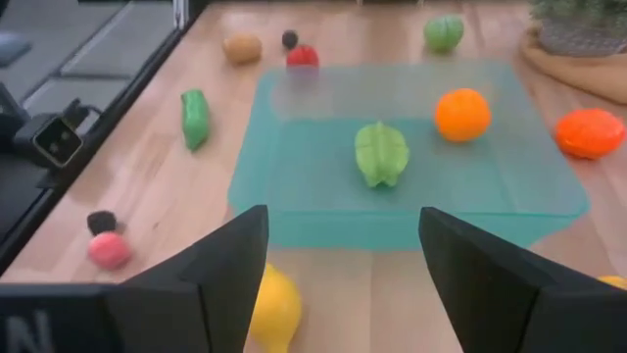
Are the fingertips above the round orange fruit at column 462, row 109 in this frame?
no
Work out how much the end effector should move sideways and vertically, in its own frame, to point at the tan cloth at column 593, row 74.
right by 320 mm and up by 36 mm
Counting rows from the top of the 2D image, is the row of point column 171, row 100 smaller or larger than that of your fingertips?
smaller
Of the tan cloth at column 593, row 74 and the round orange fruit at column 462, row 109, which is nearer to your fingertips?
round orange fruit
